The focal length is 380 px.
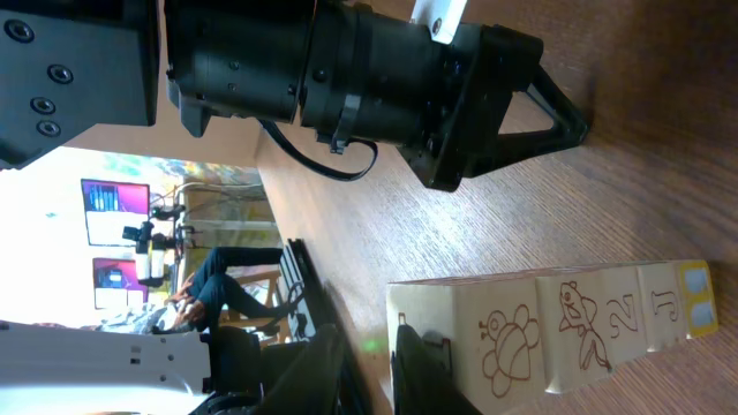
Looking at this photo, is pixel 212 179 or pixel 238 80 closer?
pixel 238 80

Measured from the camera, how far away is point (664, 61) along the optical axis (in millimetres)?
179

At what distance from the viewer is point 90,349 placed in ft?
0.938

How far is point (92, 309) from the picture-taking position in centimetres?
213.5

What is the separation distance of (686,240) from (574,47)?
12.1cm

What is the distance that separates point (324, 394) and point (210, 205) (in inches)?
86.45

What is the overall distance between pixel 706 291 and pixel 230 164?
786 mm

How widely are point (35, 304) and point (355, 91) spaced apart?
8.803 feet

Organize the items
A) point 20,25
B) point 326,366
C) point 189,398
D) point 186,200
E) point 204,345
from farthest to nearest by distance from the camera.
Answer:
point 186,200 > point 204,345 > point 189,398 > point 20,25 > point 326,366

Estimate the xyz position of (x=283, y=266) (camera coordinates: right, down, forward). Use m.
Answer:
(-0.126, 0.093, 0.573)

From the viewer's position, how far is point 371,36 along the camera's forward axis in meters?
0.154

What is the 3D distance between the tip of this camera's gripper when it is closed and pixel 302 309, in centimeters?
40.3

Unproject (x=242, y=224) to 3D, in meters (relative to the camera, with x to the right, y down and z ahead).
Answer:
(-0.702, 0.102, 2.134)

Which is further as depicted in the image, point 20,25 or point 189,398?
point 189,398

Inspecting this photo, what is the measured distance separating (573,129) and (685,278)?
92mm

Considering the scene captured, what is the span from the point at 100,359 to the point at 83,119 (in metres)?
0.239

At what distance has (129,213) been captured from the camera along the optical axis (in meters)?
2.052

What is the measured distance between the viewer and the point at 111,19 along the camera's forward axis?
0.116 metres

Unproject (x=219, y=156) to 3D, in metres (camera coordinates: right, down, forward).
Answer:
(-0.307, -0.106, 0.784)

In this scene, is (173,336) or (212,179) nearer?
(173,336)

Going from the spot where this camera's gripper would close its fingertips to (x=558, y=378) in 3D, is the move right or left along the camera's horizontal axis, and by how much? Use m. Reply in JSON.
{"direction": "right", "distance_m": 0.052}

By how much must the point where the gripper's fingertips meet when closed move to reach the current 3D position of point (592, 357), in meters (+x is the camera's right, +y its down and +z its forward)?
(0.067, 0.010, 0.015)

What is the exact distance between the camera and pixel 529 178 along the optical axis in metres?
0.239

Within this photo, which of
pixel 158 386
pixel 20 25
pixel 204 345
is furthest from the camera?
pixel 204 345

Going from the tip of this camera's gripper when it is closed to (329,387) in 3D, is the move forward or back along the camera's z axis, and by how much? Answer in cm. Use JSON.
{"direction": "back", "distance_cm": 2.1}

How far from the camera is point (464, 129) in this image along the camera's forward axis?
0.494 ft

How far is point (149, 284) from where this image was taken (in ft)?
6.547
